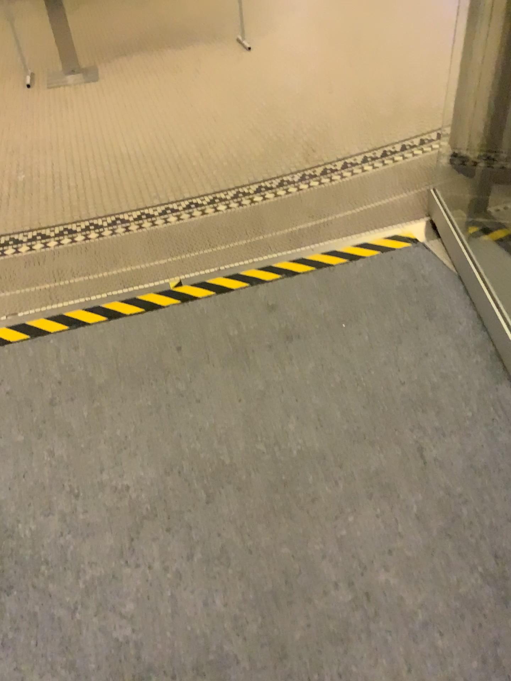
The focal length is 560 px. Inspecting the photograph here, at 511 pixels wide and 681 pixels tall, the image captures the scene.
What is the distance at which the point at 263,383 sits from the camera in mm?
1842

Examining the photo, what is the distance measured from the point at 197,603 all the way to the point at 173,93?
3.85 meters

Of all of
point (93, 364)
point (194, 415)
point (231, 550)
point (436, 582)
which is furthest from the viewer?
point (93, 364)

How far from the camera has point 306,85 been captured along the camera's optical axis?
13.6 feet

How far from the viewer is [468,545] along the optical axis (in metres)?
1.36

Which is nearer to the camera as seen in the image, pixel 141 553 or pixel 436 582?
pixel 436 582

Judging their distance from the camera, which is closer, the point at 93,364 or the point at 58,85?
the point at 93,364

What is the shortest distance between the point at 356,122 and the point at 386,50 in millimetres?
1529

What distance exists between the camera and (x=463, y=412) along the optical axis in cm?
167

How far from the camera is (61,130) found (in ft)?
12.4

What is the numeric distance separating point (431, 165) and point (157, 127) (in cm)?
179

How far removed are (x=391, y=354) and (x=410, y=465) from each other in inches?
17.9

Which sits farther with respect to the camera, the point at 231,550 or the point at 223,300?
the point at 223,300

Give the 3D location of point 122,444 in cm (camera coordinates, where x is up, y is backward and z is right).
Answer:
(-33, -169, -40)

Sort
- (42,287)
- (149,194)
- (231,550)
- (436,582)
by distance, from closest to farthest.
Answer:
1. (436,582)
2. (231,550)
3. (42,287)
4. (149,194)

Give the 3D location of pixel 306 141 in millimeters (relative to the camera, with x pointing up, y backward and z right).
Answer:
(1147, -3359, 309)

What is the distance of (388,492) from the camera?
1.49m

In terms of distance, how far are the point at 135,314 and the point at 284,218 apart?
90cm

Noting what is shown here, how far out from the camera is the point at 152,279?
235 centimetres

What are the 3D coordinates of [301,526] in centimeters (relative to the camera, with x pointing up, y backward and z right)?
(-49, -143, 12)

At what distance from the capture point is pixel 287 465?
1.58 meters

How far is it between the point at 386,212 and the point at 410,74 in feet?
6.87

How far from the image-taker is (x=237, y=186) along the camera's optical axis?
295 centimetres
